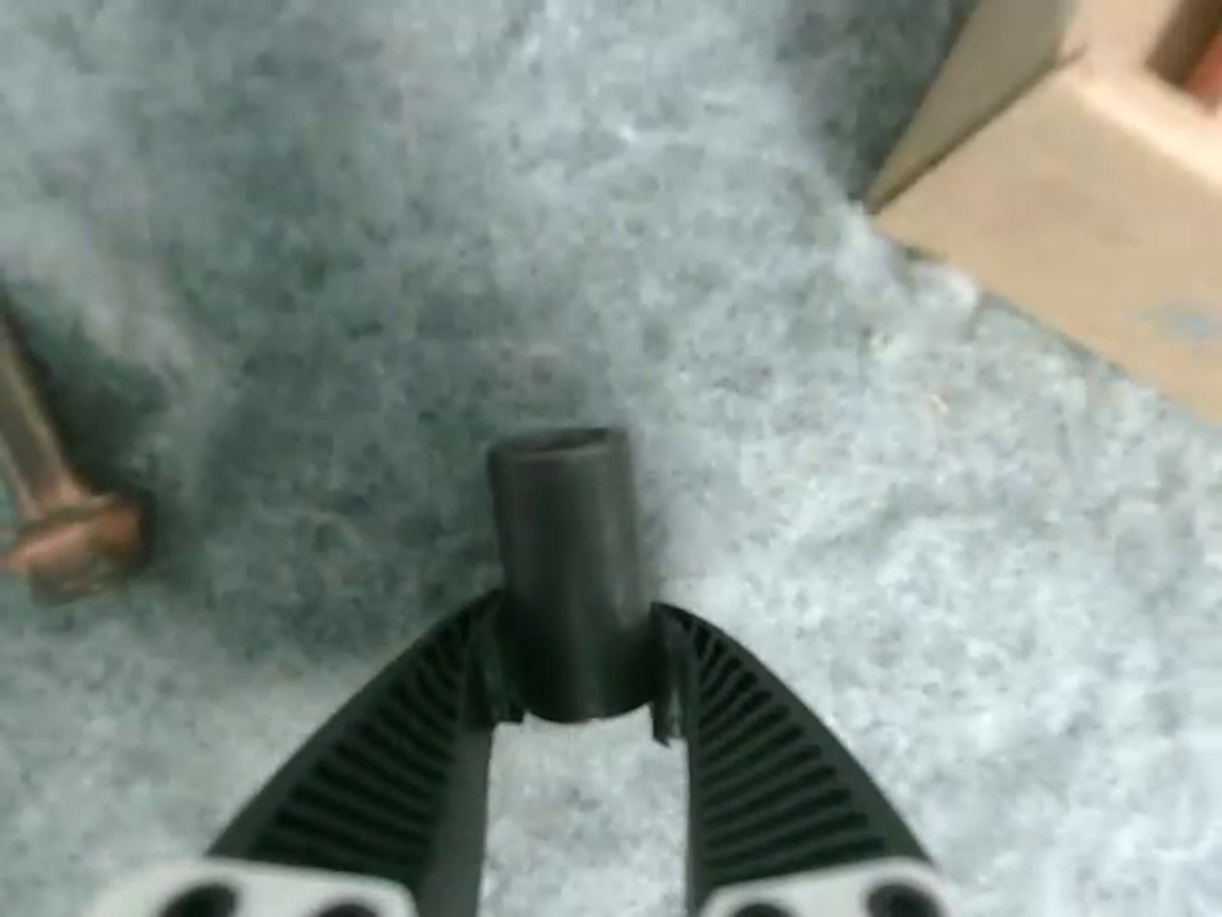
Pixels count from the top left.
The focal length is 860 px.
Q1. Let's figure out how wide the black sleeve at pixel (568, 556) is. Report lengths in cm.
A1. The black sleeve at pixel (568, 556): about 1.8 centimeters.

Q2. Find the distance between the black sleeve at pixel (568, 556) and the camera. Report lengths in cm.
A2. Roughly 10.4 centimeters from the viewpoint.

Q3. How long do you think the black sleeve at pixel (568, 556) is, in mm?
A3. It's about 37 millimeters long.

